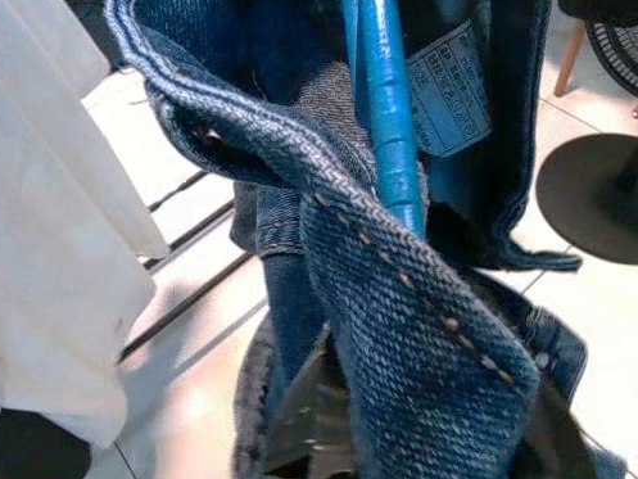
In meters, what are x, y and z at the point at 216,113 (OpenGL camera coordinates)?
(-0.013, 0.016, -0.069)

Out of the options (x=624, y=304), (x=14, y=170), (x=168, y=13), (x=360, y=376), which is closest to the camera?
(x=360, y=376)

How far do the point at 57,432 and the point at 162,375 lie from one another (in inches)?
12.55

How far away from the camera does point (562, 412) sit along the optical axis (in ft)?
0.214

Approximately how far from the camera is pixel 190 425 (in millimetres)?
860

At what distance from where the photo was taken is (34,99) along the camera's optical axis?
0.510 metres

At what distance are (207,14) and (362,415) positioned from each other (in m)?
0.081

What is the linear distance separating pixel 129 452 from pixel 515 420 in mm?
924

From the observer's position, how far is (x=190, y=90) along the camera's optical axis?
0.072 metres

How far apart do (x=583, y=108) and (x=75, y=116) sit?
0.986 metres

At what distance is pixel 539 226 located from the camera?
93.4 cm

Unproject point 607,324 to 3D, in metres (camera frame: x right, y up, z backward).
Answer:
(0.474, -0.139, -0.818)

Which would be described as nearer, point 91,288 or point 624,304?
point 91,288

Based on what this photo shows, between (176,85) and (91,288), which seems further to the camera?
(91,288)

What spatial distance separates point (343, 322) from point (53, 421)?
2.053ft

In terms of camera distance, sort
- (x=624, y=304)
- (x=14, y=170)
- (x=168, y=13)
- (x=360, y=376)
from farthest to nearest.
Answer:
(x=624, y=304)
(x=14, y=170)
(x=168, y=13)
(x=360, y=376)

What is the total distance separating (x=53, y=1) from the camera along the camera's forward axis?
21.57 inches

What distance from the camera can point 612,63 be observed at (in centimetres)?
71.4

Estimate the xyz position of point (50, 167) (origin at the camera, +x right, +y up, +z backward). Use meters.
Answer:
(-0.261, 0.070, -0.522)

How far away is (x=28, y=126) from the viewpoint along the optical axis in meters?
0.495

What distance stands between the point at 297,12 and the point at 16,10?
19.07 inches

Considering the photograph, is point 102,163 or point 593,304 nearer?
point 102,163

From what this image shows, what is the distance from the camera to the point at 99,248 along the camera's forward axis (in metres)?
0.606
